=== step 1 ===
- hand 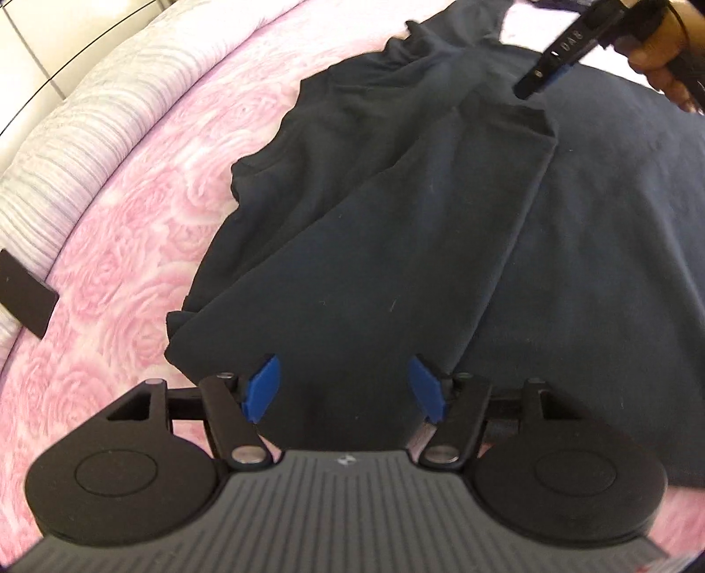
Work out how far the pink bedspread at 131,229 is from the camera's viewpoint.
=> about 324 mm
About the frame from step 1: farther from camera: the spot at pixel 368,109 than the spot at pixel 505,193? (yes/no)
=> yes
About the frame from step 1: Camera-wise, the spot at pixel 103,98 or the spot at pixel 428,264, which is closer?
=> the spot at pixel 428,264
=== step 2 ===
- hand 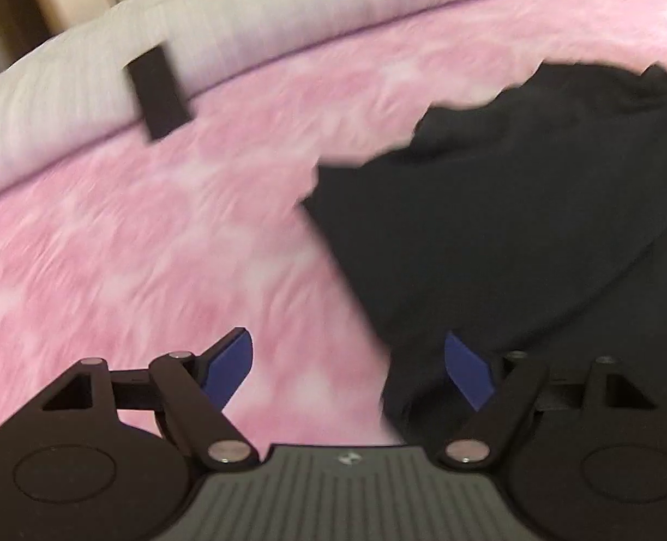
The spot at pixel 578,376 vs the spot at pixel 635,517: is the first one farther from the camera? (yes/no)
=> yes
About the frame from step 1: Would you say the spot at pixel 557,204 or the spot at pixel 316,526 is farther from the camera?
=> the spot at pixel 557,204
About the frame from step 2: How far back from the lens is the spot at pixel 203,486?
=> about 51 mm
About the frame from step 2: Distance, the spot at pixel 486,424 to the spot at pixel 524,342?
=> about 141 mm
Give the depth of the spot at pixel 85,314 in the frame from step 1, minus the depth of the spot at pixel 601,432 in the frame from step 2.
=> 230 mm
